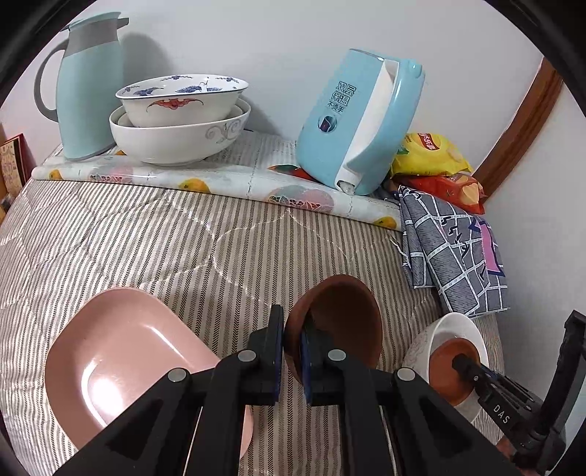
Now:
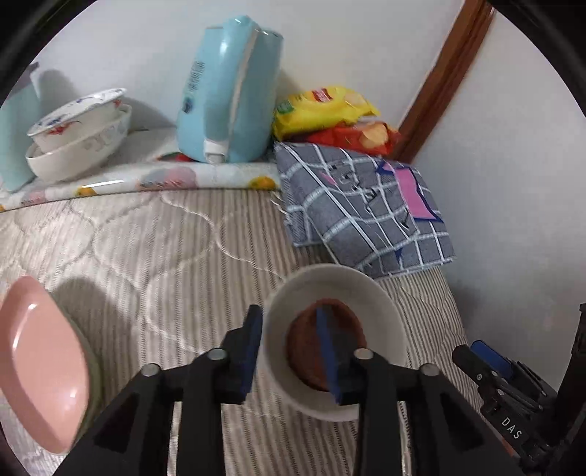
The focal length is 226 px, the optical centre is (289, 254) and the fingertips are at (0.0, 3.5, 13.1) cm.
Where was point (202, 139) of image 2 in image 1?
[339, 165]
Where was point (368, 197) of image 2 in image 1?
[463, 250]
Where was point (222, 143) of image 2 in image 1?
[358, 175]
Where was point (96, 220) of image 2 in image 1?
[210, 224]
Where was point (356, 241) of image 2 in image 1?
[467, 294]
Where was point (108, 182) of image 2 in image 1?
[231, 184]
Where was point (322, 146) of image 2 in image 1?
[434, 197]
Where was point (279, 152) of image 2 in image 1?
[409, 199]
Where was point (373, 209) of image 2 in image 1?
[465, 261]
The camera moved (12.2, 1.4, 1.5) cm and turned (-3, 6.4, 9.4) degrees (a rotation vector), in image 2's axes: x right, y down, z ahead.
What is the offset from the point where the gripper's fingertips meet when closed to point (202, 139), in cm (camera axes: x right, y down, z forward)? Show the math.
Same point in image 1: (339, 165)
Lens distortion: too large to triangulate
Depth ≈ 24.6 cm
Right of the camera ≈ -11.1 cm
Down from the camera ≈ -14.7 cm
From the fingertips = (right, down, depth) - fingertips = (-11.1, -14.7, 24.6) - (0.0, 3.5, 13.1) = (-11.1, -18.2, 11.5) cm
Would closing now pinch that exact spot? no
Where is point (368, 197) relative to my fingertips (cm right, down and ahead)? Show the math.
Same point in image 1: (463, 250)
Lens distortion: too large to triangulate
Depth ≈ 27.8 cm
Right of the camera ≈ 10.5 cm
Down from the camera ≈ -7.6 cm
From the fingertips = (right, down, depth) - fingertips = (10.5, -7.6, 27.8) - (0.0, 3.5, 13.1) = (10.5, -11.1, 14.7) cm
Would closing now pinch that exact spot? no
